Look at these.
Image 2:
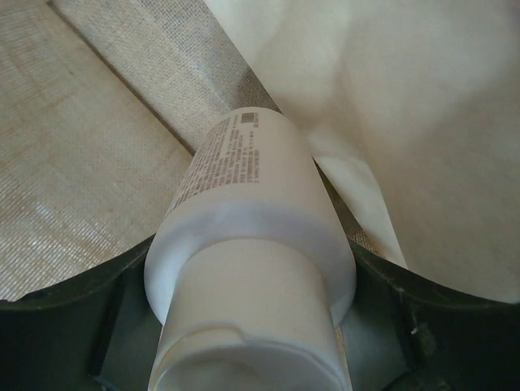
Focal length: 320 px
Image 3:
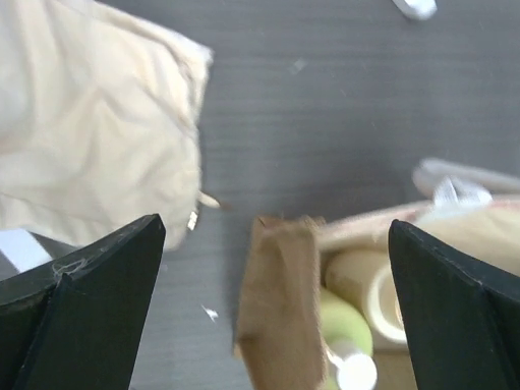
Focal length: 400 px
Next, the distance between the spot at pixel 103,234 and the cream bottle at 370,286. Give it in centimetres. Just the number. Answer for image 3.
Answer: 23.6
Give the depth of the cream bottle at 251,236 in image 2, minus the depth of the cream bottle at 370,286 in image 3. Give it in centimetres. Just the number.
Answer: -23.6
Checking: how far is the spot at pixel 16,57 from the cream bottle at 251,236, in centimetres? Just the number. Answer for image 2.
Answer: 20.9
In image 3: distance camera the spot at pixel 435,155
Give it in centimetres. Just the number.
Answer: 47.1
